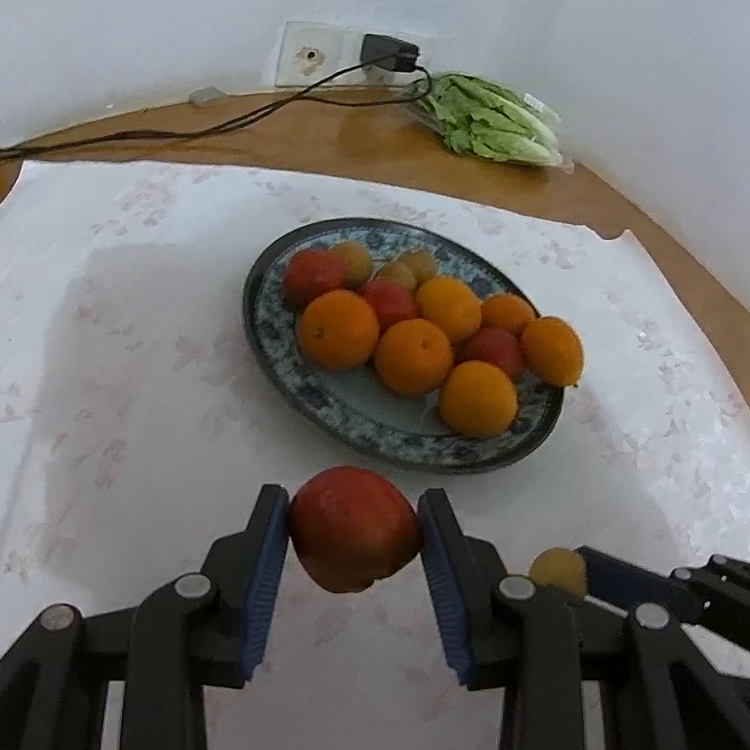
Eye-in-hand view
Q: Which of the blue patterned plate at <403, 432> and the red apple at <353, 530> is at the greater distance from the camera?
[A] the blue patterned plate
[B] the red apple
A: A
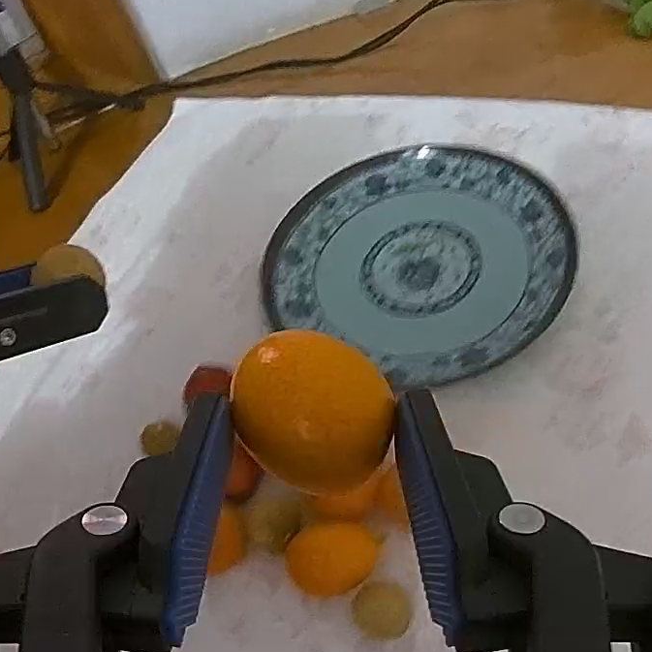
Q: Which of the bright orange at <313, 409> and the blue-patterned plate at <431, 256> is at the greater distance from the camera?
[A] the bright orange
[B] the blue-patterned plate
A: B
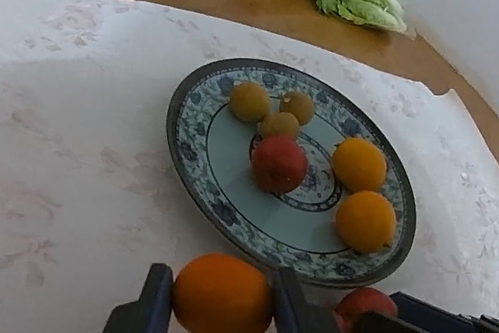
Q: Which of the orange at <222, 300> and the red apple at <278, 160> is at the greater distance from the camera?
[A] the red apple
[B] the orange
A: A
